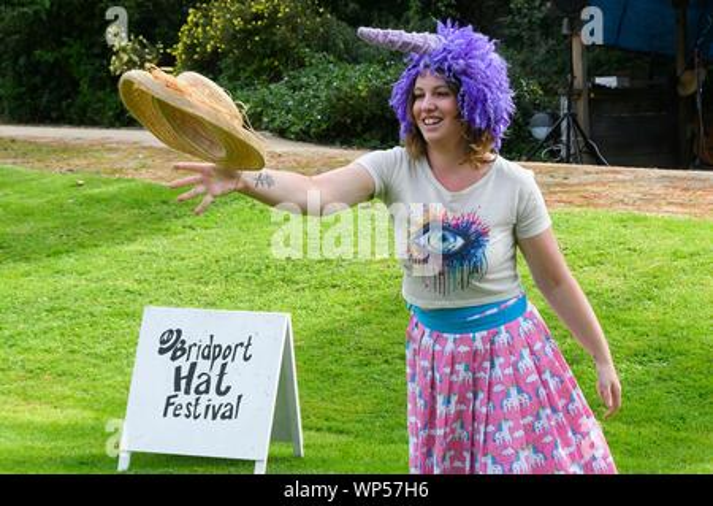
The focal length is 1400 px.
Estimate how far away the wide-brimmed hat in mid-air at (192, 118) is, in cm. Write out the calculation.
Endpoints: (118, 91), (263, 141)
True size ≈ 41.9 cm
Apparent size = sqrt((263 - 118)^2 + (141 - 91)^2) = 153 px
Distance = focal length * true size / apparent size = 1400 * 41.9 / 153 = 383.4 cm
